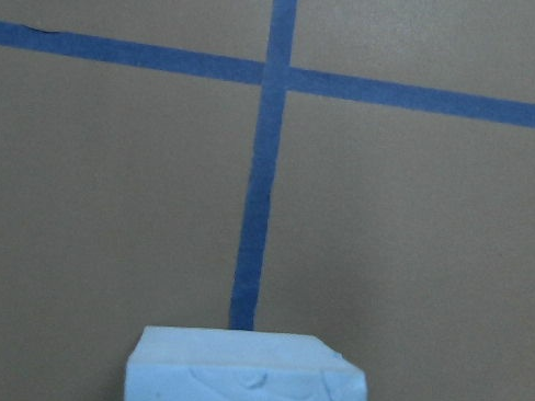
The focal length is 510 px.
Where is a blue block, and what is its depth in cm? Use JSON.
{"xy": [188, 374], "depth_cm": 12.4}
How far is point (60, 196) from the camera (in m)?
0.19
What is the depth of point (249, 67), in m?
0.20
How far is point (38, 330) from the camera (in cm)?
18.4
